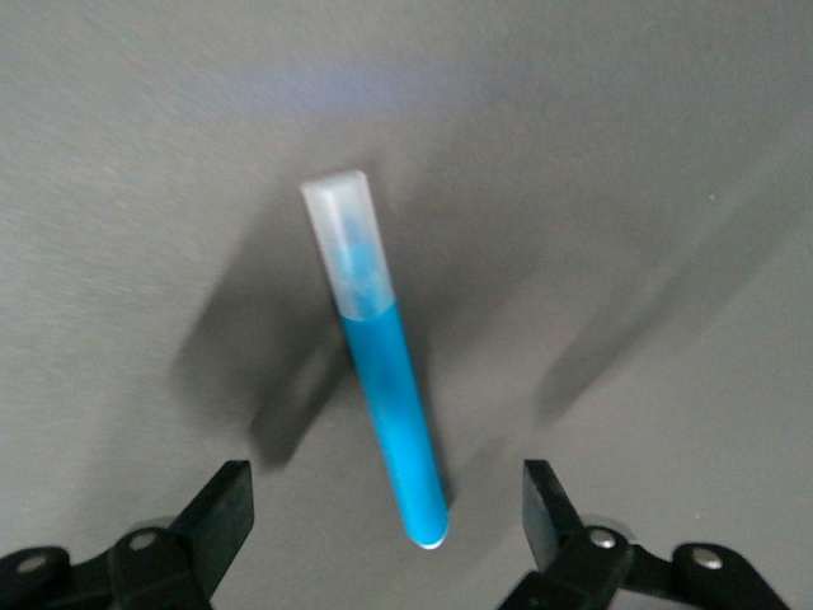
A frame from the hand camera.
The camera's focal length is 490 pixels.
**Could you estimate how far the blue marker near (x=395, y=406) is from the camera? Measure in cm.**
14.7cm

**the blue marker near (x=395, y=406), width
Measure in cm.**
1.6cm

